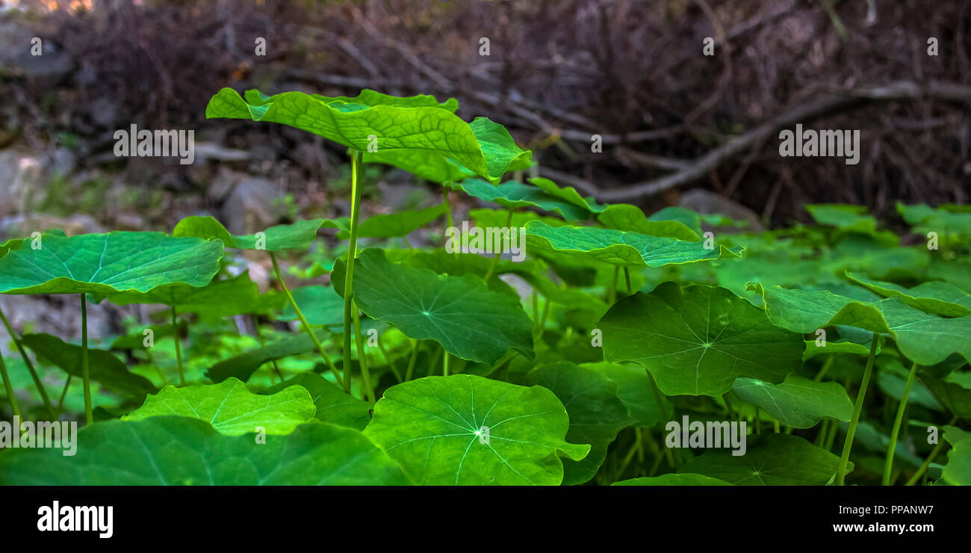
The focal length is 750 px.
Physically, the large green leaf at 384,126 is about 4 inches in length.
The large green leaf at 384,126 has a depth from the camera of 9 inches.
